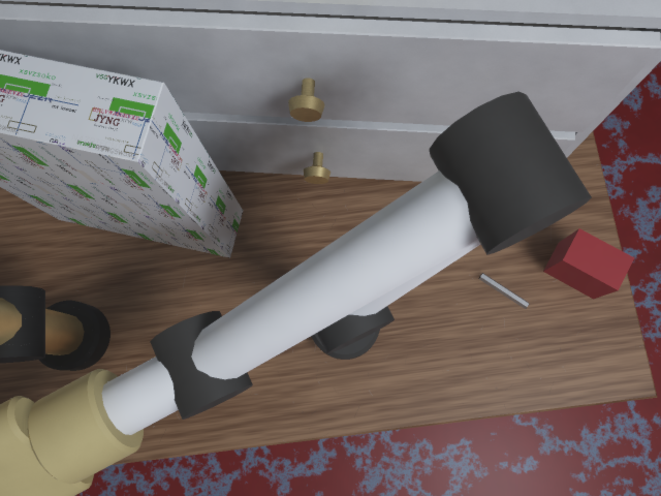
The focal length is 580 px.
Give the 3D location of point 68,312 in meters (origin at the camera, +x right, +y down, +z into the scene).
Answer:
(-0.271, 0.067, 0.601)

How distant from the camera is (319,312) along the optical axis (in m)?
0.35

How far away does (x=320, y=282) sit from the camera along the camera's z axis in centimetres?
34.0

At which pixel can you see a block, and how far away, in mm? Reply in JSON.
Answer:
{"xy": [589, 265], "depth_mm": 571}

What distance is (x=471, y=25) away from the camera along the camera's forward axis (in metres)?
0.38

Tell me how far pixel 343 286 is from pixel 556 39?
0.699 ft

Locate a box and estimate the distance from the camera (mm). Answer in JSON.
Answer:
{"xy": [109, 155], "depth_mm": 365}

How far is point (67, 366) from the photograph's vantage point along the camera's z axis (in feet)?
1.94

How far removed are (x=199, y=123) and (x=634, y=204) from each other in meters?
1.14

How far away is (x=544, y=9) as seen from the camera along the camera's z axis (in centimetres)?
36.5

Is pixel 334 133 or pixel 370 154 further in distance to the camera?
pixel 370 154

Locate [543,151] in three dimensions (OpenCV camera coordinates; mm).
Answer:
(99, -45, 271)

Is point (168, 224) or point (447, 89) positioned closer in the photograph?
point (447, 89)

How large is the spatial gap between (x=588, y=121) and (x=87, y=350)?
518 mm

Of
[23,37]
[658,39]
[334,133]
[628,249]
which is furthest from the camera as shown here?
[628,249]

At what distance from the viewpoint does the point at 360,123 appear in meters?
0.52

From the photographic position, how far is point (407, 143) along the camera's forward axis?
545 mm

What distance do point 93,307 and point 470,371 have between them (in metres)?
0.41

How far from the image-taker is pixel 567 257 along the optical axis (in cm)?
57.3
